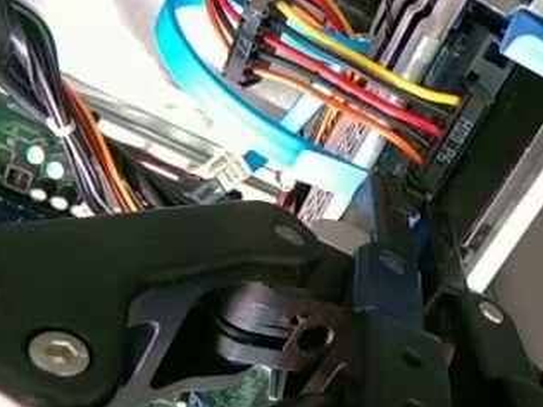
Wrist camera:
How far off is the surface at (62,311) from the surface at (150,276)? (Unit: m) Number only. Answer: 0.014
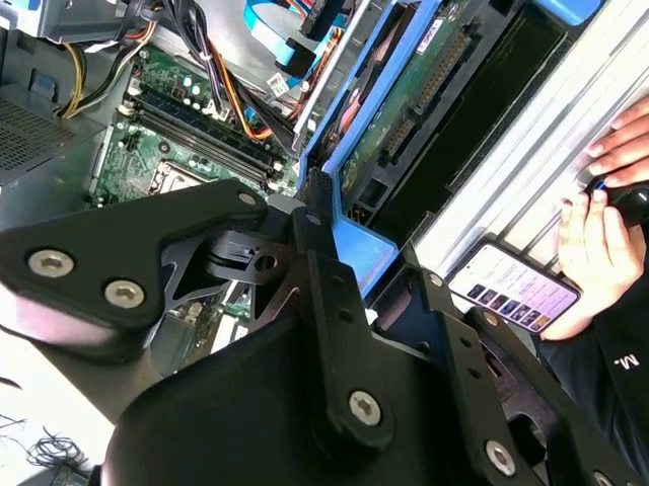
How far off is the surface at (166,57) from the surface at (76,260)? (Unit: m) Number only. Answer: 0.349
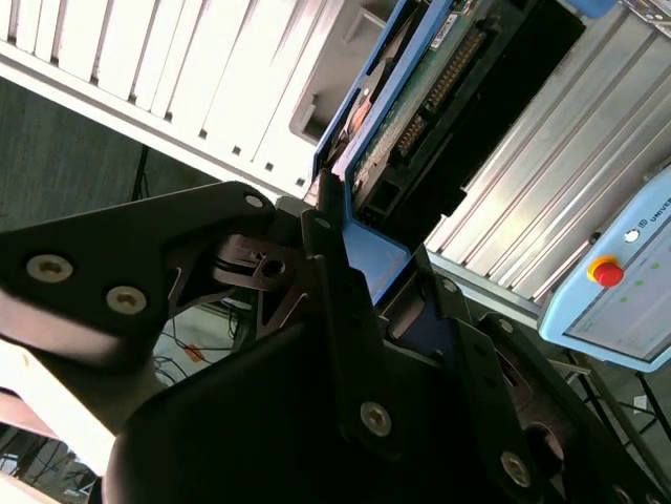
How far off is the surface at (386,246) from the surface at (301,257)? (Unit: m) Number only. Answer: 0.034
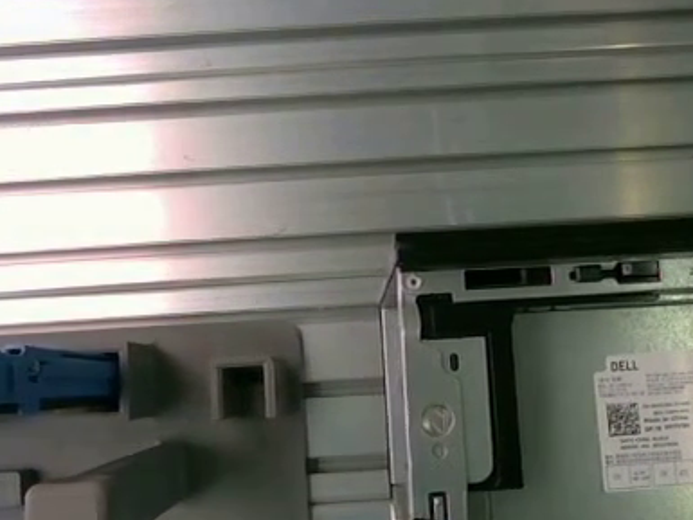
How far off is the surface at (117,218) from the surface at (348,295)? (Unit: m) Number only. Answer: 0.134
